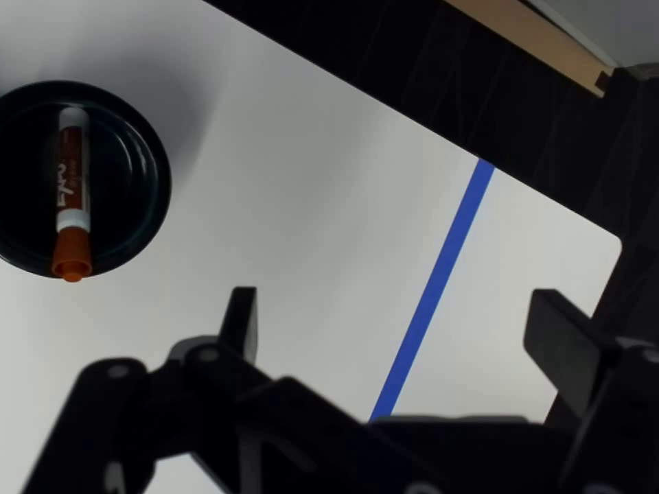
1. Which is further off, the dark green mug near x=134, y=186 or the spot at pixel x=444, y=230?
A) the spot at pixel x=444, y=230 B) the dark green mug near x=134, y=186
A
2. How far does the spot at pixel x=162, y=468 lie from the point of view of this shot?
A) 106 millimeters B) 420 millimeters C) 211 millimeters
B
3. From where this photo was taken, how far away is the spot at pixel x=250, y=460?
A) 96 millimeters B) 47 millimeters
A
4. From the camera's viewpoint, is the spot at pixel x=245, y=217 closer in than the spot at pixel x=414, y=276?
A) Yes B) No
A
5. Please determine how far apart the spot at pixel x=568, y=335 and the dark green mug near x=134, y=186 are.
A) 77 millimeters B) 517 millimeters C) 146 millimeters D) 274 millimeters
D
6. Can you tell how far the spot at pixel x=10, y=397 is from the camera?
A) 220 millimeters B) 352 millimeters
B
